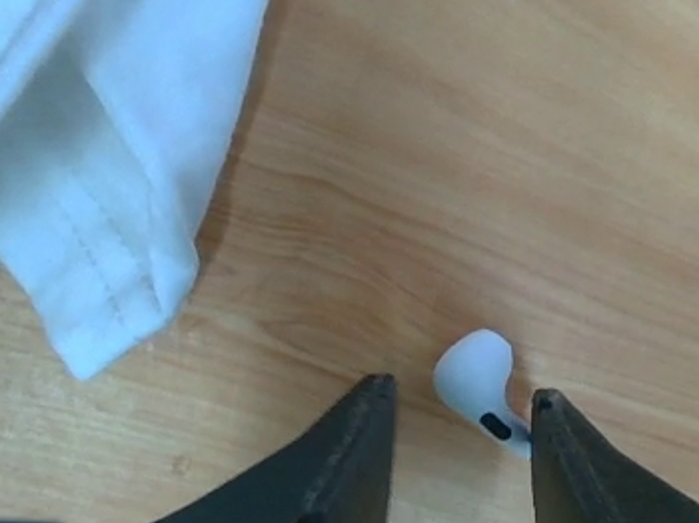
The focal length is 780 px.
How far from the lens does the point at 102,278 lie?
0.134 meters

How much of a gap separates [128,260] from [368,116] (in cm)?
4.8

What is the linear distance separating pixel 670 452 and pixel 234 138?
11.0 cm

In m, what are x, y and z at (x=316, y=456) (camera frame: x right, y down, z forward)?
(-0.004, 0.026, 0.103)

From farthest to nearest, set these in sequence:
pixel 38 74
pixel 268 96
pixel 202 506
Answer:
1. pixel 268 96
2. pixel 38 74
3. pixel 202 506

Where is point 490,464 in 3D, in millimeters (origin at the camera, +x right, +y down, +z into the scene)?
(29, 42, 157)

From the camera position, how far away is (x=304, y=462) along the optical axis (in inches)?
3.99

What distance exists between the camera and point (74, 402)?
0.147 metres

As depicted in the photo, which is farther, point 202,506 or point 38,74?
point 38,74

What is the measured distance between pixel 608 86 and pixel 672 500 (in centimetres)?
8.8

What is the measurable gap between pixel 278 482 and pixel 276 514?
0.41 inches

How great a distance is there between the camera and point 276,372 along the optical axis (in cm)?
15.0

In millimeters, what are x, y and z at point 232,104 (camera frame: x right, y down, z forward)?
(-18, -24, 127)

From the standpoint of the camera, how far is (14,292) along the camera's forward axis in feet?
0.468

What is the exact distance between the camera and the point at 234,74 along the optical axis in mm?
126

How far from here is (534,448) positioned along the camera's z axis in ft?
0.426

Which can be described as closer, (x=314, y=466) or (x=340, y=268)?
(x=314, y=466)

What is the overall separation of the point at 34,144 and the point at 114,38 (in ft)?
0.075

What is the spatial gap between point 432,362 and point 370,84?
0.176 feet

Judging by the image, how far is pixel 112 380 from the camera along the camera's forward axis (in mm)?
147

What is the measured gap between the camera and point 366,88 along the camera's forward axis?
0.469 feet

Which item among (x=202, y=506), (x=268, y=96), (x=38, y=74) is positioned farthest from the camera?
(x=268, y=96)

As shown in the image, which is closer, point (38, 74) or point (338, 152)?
point (38, 74)
